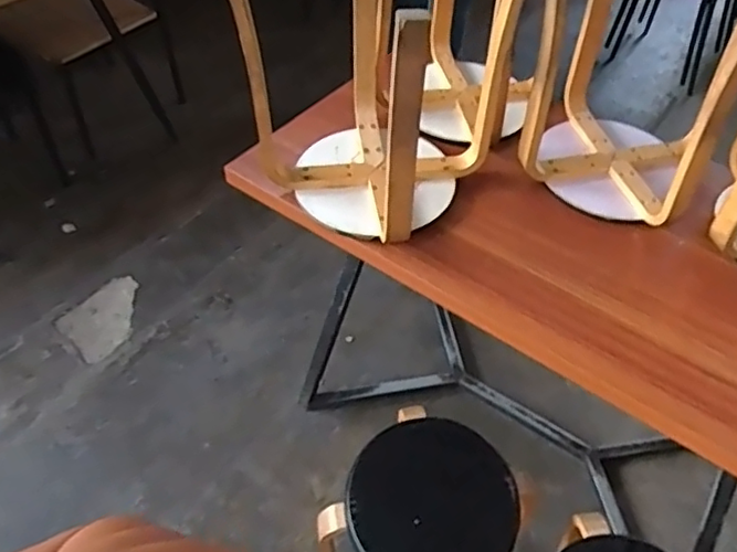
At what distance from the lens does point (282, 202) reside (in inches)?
47.57

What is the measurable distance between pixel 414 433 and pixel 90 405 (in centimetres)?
95.9

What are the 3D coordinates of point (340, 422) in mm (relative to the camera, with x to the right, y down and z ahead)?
(-63, 356, 1705)

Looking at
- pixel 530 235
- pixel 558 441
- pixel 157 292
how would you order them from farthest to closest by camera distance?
pixel 157 292 > pixel 558 441 > pixel 530 235

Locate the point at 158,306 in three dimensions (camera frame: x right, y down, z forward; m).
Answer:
(-0.594, 0.077, 1.952)

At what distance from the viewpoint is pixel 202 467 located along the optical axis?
1.674 meters

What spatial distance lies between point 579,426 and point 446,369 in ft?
1.181

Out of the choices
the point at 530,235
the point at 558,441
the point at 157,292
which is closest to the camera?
the point at 530,235

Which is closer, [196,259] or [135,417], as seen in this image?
[135,417]

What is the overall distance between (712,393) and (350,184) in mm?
662

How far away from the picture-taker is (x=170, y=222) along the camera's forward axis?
7.108ft

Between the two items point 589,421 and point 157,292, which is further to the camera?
point 157,292

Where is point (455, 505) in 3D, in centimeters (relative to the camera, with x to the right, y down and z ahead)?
(14.7, 37.1, 112.8)

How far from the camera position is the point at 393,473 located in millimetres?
1174

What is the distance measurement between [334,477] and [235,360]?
413 millimetres

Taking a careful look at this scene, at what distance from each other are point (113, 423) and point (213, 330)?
326 millimetres

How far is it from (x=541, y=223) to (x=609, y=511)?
0.763 metres

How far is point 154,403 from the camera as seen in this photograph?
1.769 m

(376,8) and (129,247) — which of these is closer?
(376,8)

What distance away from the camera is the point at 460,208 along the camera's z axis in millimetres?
1142

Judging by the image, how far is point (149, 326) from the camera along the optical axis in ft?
6.227

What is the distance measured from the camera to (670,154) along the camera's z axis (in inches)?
47.14

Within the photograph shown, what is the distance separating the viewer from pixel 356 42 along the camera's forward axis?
1.211 m
